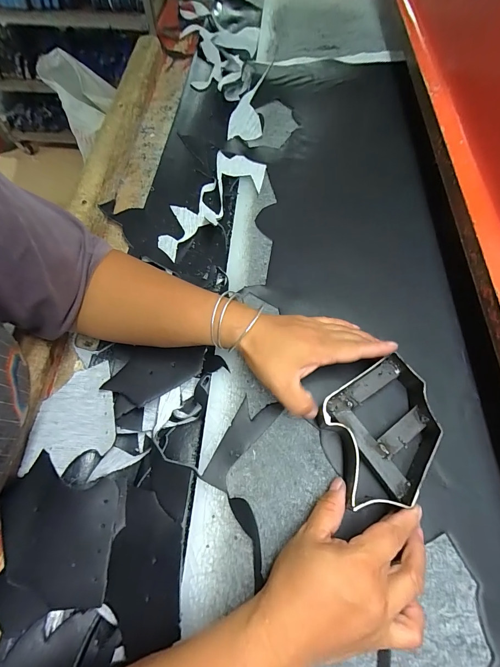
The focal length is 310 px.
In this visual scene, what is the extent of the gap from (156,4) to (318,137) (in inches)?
53.03

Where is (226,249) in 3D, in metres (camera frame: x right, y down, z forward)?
(-0.035, -0.126, 0.461)

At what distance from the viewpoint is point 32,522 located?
28.5cm

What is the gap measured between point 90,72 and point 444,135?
5.081 feet

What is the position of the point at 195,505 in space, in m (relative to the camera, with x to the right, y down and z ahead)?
(-0.051, 0.160, 0.288)

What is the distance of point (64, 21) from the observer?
1146mm

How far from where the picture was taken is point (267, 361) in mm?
294

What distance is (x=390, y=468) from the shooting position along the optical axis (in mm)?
286

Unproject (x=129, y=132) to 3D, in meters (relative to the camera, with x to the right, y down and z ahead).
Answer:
(-0.194, -0.325, 0.497)

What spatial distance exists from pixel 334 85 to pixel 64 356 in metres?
0.648

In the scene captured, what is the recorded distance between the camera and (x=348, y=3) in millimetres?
669

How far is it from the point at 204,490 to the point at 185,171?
483mm

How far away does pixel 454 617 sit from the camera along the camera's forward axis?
25.5 centimetres

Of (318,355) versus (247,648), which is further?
(318,355)

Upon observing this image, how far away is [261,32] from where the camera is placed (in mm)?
628

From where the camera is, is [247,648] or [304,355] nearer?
[247,648]

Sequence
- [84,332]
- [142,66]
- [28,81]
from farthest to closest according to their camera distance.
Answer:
[28,81], [142,66], [84,332]

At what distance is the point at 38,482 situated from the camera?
297 mm

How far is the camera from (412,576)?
234mm

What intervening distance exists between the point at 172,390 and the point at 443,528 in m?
0.293

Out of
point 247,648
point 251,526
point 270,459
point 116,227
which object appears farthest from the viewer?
point 116,227

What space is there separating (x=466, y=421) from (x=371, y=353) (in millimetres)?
129

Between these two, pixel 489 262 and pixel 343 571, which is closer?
pixel 343 571
